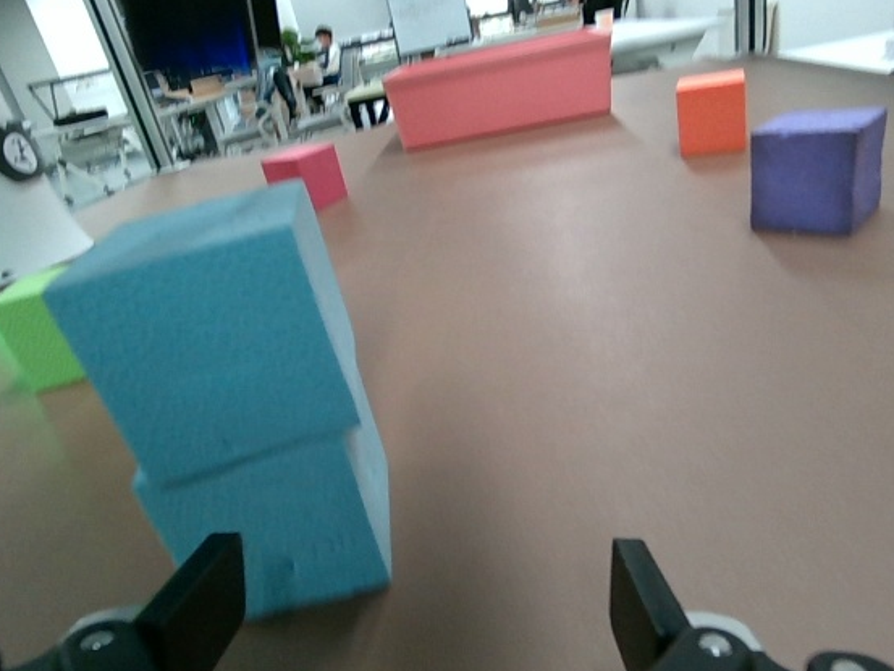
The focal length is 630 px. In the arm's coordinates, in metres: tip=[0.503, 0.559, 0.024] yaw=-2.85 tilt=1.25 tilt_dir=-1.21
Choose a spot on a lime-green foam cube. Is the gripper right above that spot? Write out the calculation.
Lime-green foam cube: at (29, 329)
Where the gripper would land: (458, 633)
Offset right in the picture ≈ -0.256 m
Offset up in the picture ≈ 0.214 m
Picture right, in the arm's axes = (cos(yaw), sin(yaw)) = (cos(-2.85), sin(-2.85)) = (-0.958, -0.287)
Picture up, in the arm's axes = (-sin(yaw), cos(yaw)) = (0.287, -0.958)
Move = offset right × picture right + offset up × picture up = -0.256 × (-0.958, -0.287) + 0.214 × (0.287, -0.958) = (0.307, -0.132) m
Target = tip + move = (0.503, 0.559) + (0.307, -0.132) = (0.810, 0.427) m
Distance to move = √(0.307² + (-0.132)²) = 0.334 m
Lined up (within 0.02 m)? 0.334 ≥ 0.02, so no
